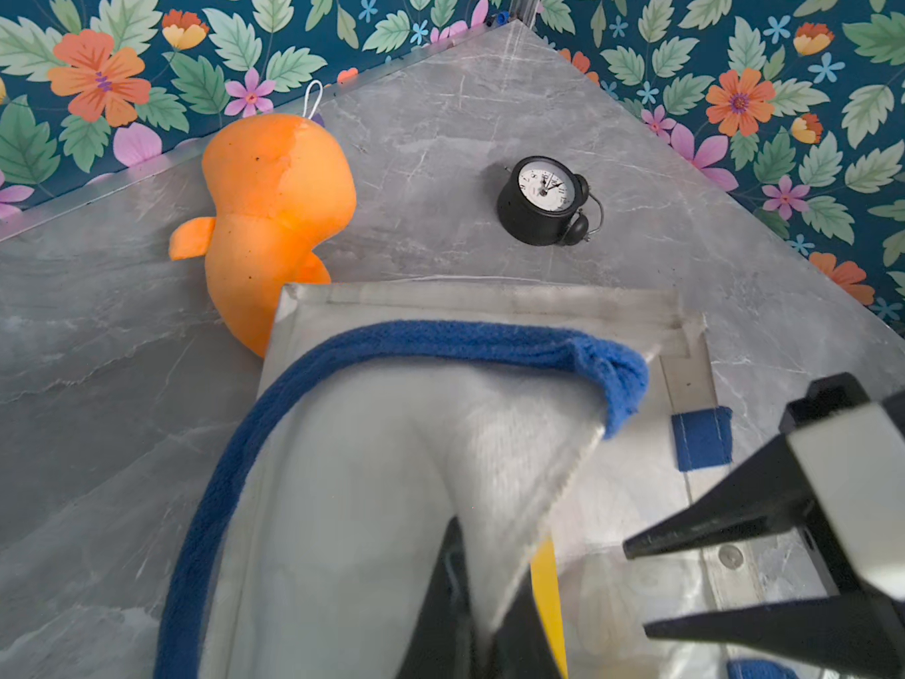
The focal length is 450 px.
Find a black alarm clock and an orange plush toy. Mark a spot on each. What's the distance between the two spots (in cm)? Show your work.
Black alarm clock: at (545, 193), depth ≈ 48.8 cm
Orange plush toy: at (275, 168), depth ≈ 35.6 cm
Difference in the image plane ≈ 23.2 cm
Depth difference = 48.8 - 35.6 = 13.2 cm
Straight-line distance = sqrt(difference in the image plane^2 + depth difference^2) = sqrt(23.2^2 + 13.2^2) = 26.7 cm
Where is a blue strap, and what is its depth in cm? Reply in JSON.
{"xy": [524, 345], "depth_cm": 11.5}
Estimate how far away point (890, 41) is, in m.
0.466
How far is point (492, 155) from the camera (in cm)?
56.1
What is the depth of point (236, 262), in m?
0.342
